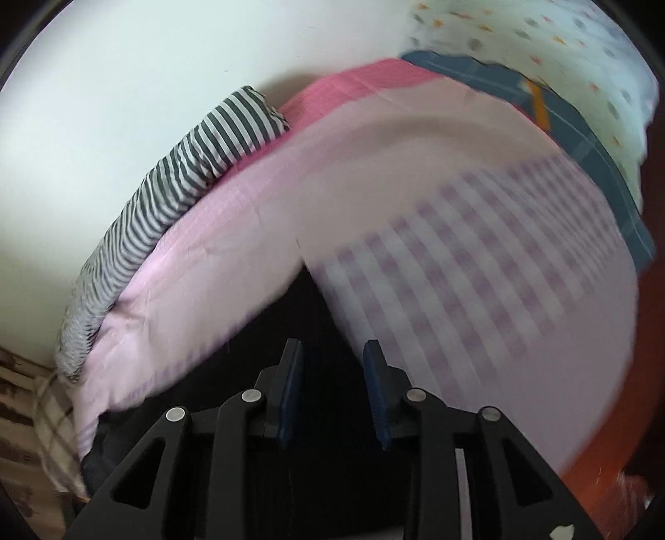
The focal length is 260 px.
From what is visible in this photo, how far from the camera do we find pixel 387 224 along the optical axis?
0.672ft

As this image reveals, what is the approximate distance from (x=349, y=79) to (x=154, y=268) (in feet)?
1.531

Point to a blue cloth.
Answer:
[603, 166]

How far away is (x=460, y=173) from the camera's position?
0.632ft

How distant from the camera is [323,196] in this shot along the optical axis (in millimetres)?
246

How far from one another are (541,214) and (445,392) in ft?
0.530

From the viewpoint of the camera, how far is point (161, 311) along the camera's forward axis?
0.309m

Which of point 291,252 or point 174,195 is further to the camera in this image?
point 174,195

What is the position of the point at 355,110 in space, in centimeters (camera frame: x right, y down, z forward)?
(3.3, -23.1, 28.9)

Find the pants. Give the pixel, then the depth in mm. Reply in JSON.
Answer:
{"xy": [324, 324], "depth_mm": 193}

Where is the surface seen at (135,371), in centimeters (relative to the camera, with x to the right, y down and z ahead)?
(-30.8, 14.1, 29.8)

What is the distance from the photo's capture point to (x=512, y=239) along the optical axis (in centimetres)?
15.5

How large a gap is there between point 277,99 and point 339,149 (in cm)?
29.7

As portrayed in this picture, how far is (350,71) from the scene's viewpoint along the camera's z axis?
1.174 feet

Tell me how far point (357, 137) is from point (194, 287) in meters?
0.264

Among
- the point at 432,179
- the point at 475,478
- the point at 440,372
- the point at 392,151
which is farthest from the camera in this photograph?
the point at 392,151

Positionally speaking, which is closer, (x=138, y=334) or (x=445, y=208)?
(x=445, y=208)

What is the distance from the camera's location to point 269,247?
0.825ft

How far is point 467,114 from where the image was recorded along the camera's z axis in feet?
0.783
